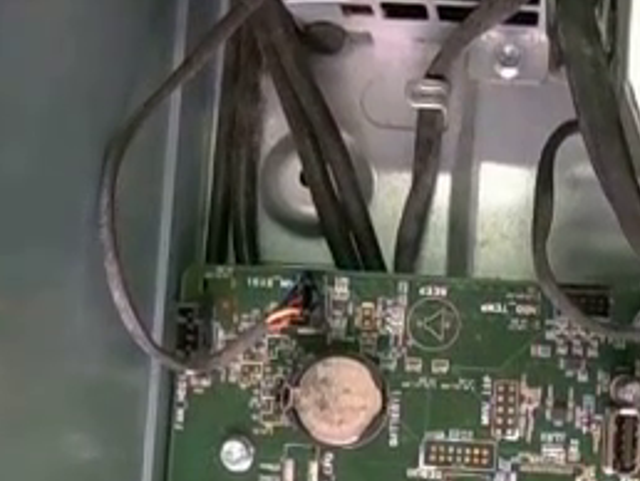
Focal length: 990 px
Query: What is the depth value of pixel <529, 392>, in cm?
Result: About 22 cm from the camera.
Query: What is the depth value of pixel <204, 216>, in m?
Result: Depth: 0.26 m.
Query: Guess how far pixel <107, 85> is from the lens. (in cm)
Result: About 21 cm.
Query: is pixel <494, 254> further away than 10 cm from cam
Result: yes
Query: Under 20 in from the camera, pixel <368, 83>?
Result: yes
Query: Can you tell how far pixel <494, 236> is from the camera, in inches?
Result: Close to 10 in.
